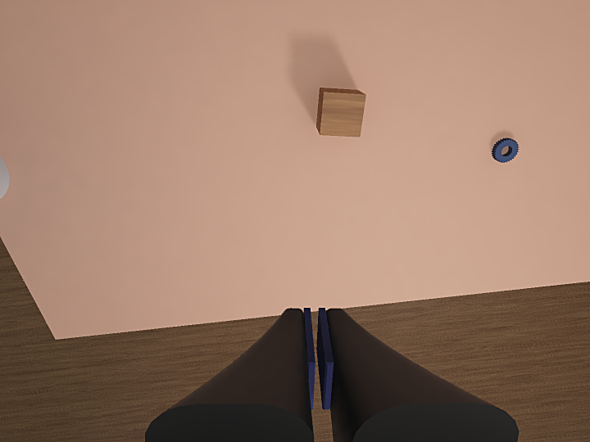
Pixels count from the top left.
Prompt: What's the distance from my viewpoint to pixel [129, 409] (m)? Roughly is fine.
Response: 1.92

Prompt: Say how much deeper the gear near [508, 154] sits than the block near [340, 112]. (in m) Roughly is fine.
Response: 0.07

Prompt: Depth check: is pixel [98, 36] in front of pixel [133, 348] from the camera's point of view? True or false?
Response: true

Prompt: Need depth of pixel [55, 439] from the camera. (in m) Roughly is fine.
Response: 2.00

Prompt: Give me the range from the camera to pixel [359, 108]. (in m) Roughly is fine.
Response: 0.36

